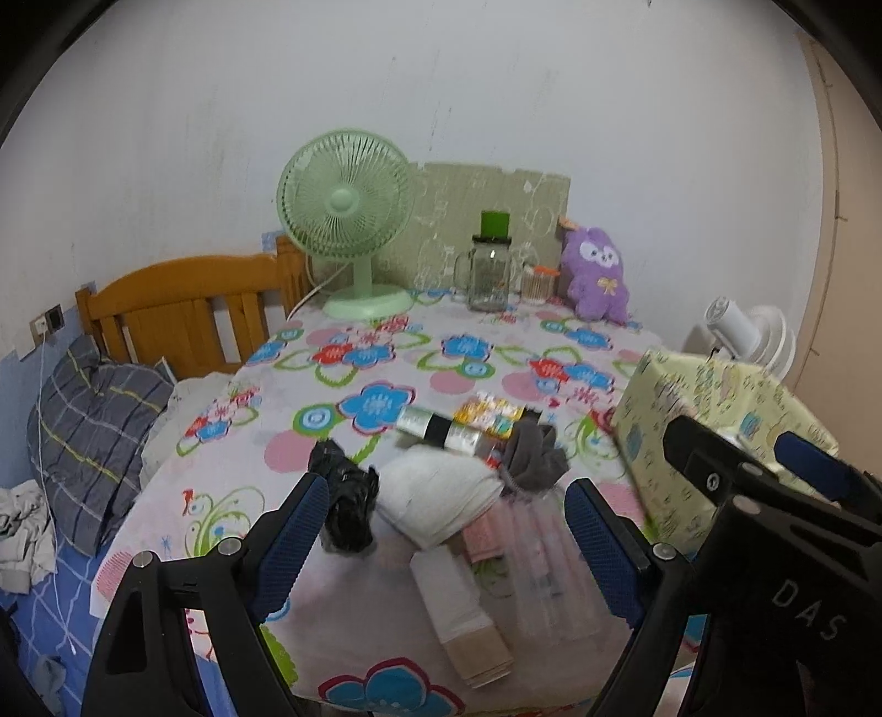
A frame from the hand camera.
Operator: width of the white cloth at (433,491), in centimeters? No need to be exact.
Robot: About 8 cm.
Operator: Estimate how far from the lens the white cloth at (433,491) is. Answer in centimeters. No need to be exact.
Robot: Roughly 22 cm.
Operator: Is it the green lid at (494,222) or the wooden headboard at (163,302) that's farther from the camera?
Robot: Looks like the wooden headboard.
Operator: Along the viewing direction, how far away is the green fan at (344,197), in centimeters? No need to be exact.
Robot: 42 cm, roughly.
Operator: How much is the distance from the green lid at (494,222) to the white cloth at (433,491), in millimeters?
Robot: The distance is about 492 mm.
